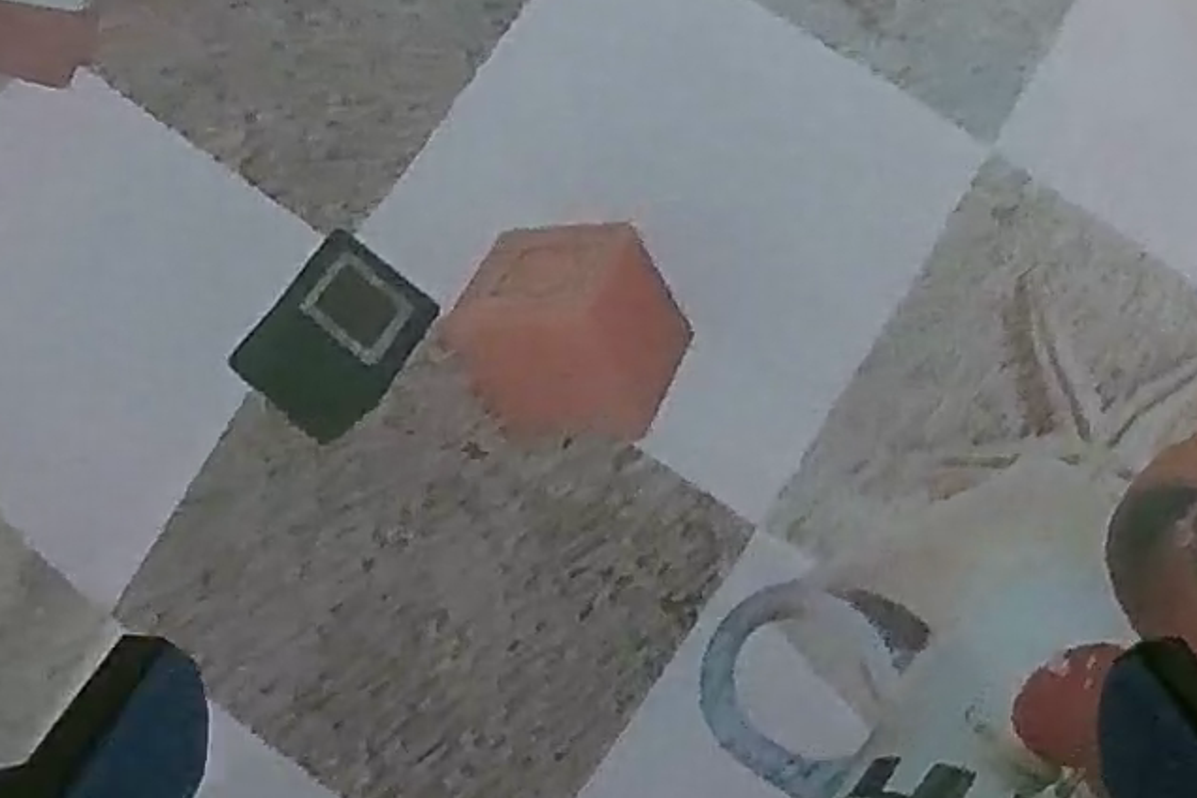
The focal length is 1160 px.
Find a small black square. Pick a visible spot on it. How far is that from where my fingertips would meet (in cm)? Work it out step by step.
Where the fingertips would meet: at (642, 630), depth ≈ 13.1 cm
Small black square: at (334, 334), depth ≈ 15.5 cm
Ahead = object depth − fingertip depth = 15.5 − 13.1 = 2.4 cm
Right of the fingertips ≈ -4.2 cm
Down from the fingertips ≈ -3.4 cm
Distance = √(ahead² + right² + down²) = √(2.4² + (-4.2)² + (-3.4)²) = 5.9 cm
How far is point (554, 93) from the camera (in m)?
0.16
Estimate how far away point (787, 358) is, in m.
0.15
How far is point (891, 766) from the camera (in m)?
0.14
